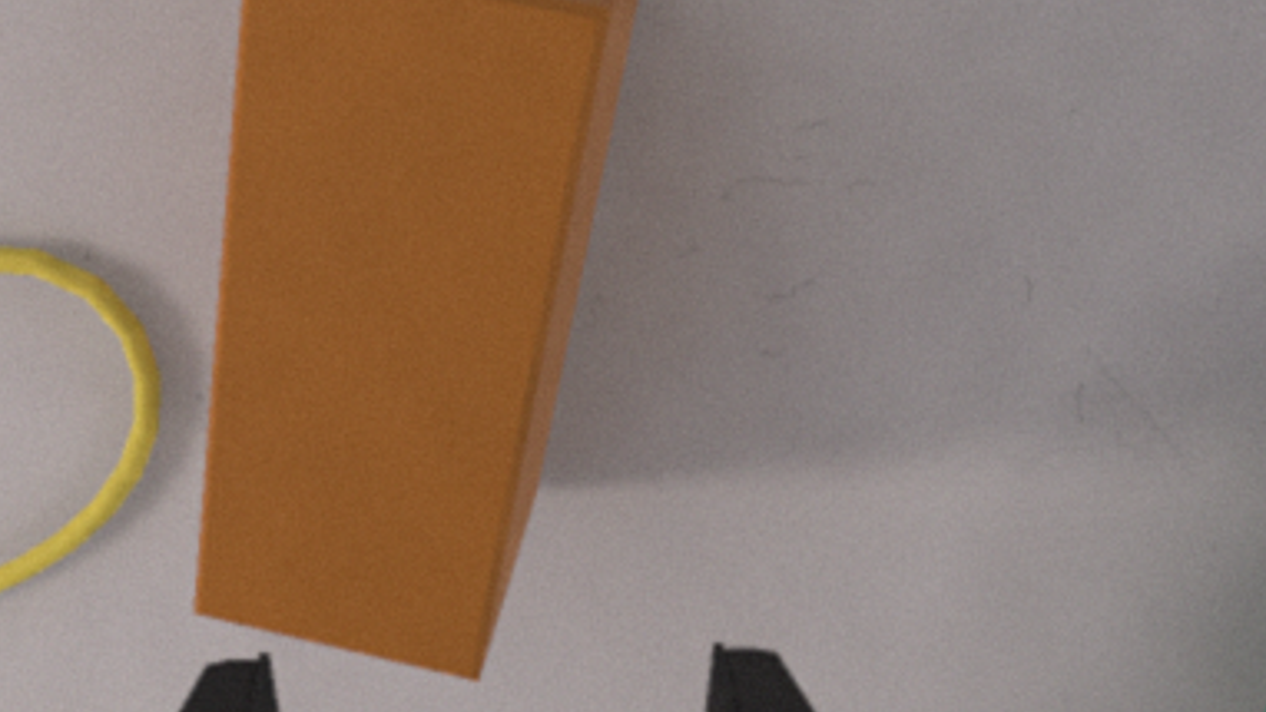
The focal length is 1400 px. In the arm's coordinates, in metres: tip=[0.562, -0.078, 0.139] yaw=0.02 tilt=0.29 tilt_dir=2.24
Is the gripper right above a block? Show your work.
Block: at (402, 269)
Where the gripper would land: (606, 291)
Gap right in the image: about -0.016 m
Gap up in the image: about 0.018 m
Image right, in the arm's axes = (cos(yaw), sin(yaw)) = (cos(0.02), sin(0.02)) = (1.000, 0.020)
Image up, in the arm's axes = (-sin(yaw), cos(yaw)) = (-0.020, 1.000)
Move = gap right * image right + gap up * image up = -0.016 * (1.000, 0.020) + 0.018 * (-0.020, 1.000) = (-0.016, 0.018) m
New position = tip + move = (0.562, -0.078) + (-0.016, 0.018) = (0.546, -0.060) m
Distance to move = sqrt((-0.016)^2 + 0.018^2) = 0.024 m
Lined up (within 0.02 m)? 0.024 >= 0.02, so no
